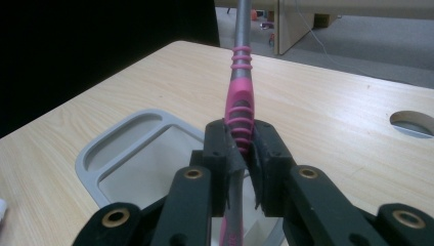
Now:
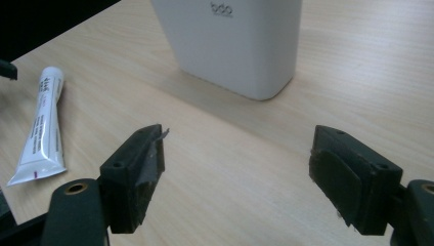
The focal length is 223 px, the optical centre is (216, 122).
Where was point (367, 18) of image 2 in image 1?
[376, 173]
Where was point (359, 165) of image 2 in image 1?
on the gripper
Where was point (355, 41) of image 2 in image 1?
hidden
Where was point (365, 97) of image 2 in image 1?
out of view
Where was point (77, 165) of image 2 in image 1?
out of view
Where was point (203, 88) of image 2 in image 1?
out of view
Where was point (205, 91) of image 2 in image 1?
out of view
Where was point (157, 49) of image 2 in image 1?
hidden
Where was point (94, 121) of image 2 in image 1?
out of view
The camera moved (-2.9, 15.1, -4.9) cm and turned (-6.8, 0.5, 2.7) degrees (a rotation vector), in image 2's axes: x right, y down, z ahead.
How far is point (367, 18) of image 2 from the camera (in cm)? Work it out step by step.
Same point in image 1: (376, 173)
Lens distortion: small
Corrected for the turn = (376, 173) rotated by (6.8, -0.5, -2.7) degrees = (372, 138)
Shift in y = 138 - 18 = 120 px
Pixels from centre = 138 - 122 = 16 px
Depth = (focal length * move down - pixels from centre * move ahead) / shift = (223 * 15.1 - 16 * (-4.9)) / 120 = (3367.3 - (-78.4)) / 120 = 3445.7 / 120 = 28.7 cm
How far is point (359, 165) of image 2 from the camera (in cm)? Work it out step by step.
Same point in image 1: it moves with the camera, so can't triangulate
Estimated depth: about 6.9 cm
